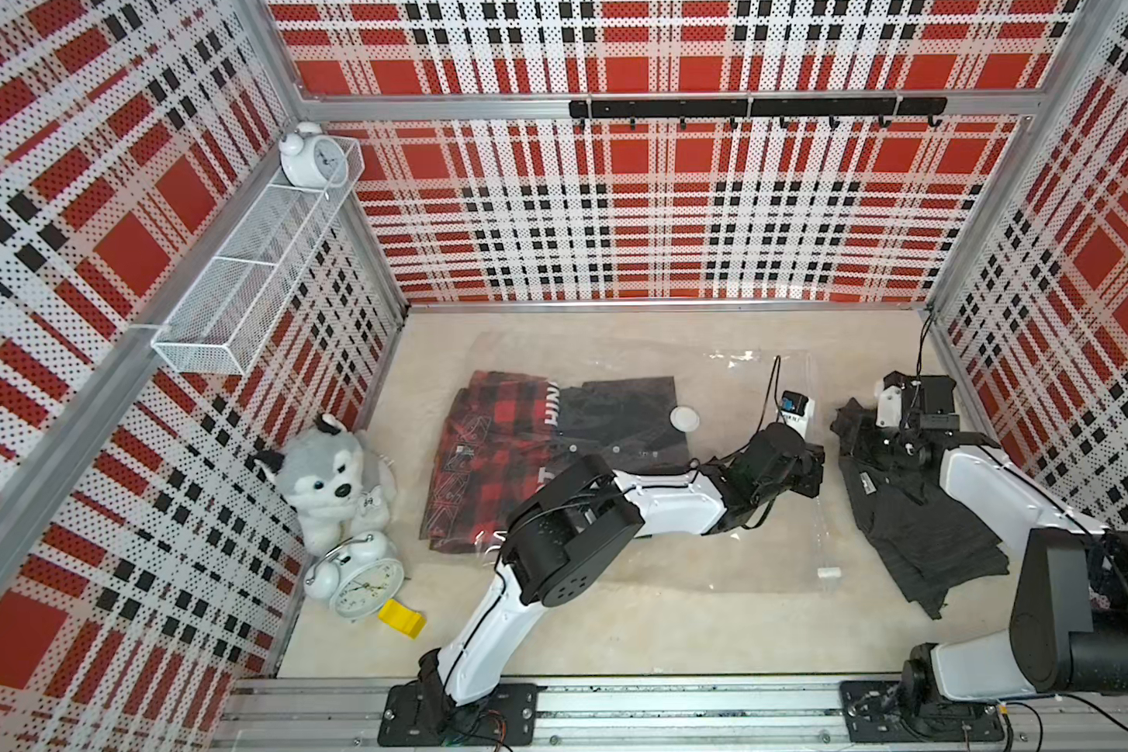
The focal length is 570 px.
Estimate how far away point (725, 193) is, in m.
1.08
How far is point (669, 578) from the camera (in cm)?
85.8
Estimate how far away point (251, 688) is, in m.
0.79
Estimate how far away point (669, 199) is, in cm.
109.3
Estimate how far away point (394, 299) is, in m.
1.23
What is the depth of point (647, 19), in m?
0.83
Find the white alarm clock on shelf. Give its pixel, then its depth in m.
(309, 157), 0.810 m
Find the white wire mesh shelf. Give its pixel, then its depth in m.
(219, 326), 0.693 m
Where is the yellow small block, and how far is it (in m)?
(411, 622), 0.808 m
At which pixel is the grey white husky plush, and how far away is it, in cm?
(337, 486), 78.4 cm
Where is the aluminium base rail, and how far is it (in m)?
(594, 741), 0.745 m
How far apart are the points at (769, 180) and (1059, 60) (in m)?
0.46
